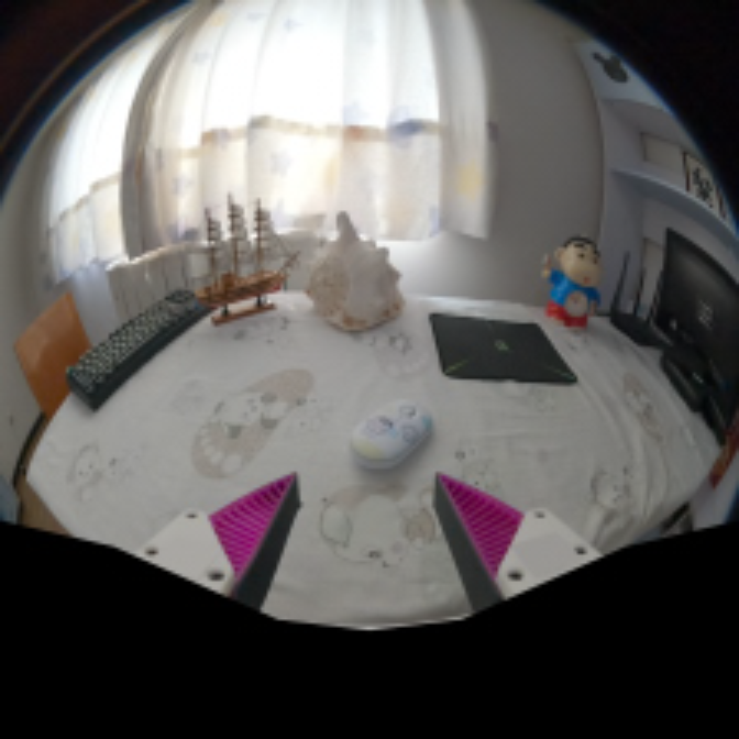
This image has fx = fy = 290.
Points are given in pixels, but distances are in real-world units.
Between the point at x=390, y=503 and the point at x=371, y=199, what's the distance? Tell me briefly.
Straight line: 674 millimetres.

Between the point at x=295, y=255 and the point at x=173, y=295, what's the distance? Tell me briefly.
Straight line: 294 millimetres.

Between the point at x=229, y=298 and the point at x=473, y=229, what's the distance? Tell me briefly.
Straight line: 643 millimetres.

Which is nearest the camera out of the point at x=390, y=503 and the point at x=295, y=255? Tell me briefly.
The point at x=390, y=503, it seems.

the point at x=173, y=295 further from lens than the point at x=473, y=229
nope

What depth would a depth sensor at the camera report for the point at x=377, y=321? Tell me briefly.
498 millimetres.

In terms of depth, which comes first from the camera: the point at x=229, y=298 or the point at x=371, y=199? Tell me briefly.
That's the point at x=229, y=298.

